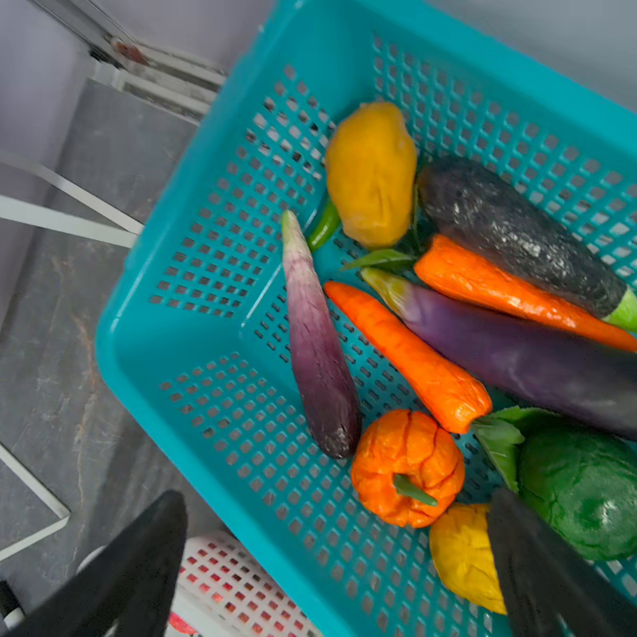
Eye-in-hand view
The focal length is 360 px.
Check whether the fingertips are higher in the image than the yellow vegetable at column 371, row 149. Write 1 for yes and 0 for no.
0
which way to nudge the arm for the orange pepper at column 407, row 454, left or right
right
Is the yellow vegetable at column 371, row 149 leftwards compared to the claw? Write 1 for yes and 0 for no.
0
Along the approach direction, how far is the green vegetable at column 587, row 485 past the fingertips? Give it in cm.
6.5 centimeters
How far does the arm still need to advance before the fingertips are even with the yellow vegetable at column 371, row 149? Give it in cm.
17.0 centimeters
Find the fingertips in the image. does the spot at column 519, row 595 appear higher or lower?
lower
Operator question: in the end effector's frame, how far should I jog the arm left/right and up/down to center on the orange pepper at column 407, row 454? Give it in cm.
right: 4.4 centimeters / down: 8.4 centimeters
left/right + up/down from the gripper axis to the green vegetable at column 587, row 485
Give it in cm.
right: 13.4 centimeters / down: 7.6 centimeters
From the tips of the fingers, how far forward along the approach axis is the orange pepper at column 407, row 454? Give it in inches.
3.6 inches
